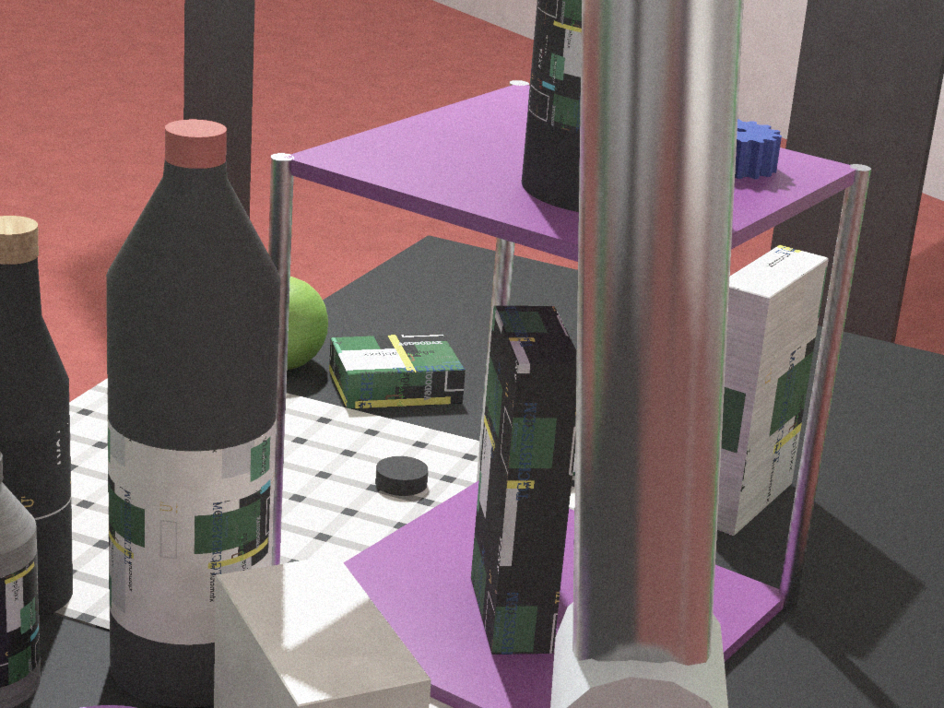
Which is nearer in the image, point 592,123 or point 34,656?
point 592,123

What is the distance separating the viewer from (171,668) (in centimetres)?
94.9

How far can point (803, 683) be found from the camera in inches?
40.42

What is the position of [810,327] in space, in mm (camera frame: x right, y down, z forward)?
(229, -18, 1199)

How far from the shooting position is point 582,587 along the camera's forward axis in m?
0.667

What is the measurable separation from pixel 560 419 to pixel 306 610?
0.178 m

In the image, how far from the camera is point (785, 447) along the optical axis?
1224 mm

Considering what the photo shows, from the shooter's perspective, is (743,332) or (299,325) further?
(299,325)

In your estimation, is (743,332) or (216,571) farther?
(743,332)

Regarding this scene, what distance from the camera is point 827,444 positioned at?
1323 millimetres

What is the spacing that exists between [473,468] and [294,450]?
0.126m

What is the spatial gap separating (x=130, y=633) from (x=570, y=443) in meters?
0.257

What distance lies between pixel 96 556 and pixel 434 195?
0.360m

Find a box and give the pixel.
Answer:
(766, 378)

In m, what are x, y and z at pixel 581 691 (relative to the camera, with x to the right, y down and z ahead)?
(0.041, 0.125, 0.659)

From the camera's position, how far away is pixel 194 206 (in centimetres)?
87.0

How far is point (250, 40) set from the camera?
2.482m

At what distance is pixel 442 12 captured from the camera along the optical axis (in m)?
5.725
